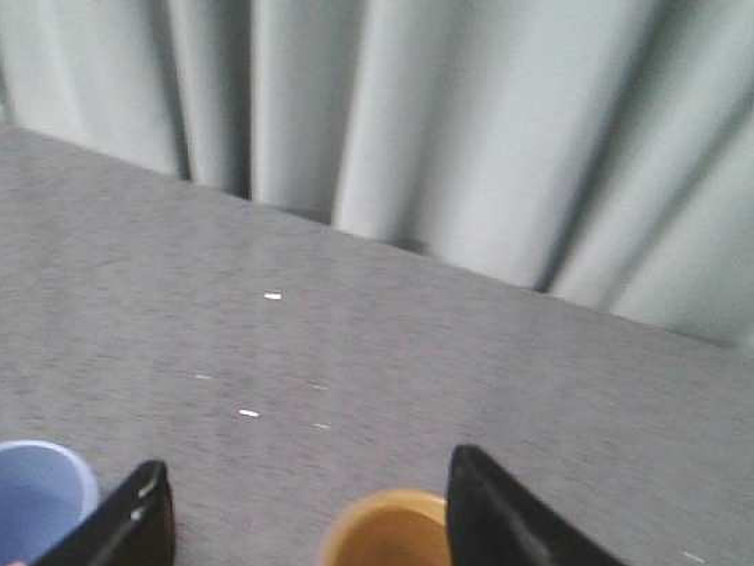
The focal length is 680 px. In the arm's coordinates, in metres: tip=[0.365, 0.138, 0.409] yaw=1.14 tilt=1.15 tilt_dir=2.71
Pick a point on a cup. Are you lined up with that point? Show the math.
Cup: at (2, 518)
Spot straight below the gripper: below the picture
Gap right in the picture ≈ -0.165 m
Gap up in the picture ≈ 0.124 m
Picture right, in the arm's axes = (cos(yaw), sin(yaw)) = (cos(1.14), sin(1.14)) = (0.418, 0.909)
Picture up, in the arm's axes = (-sin(yaw), cos(yaw)) = (-0.909, 0.418)
Move = gap right · picture right + gap up · picture up = -0.165 · (0.418, 0.909) + 0.124 · (-0.909, 0.418) = (-0.182, -0.098) m
Goal = tip + move = (0.365, 0.138) + (-0.182, -0.098) = (0.183, 0.040) m
Distance to move = √((-0.182)² + (-0.098)²) = 0.207 m
Lined up (within 0.02 m)? 0.207 ≥ 0.02, so no
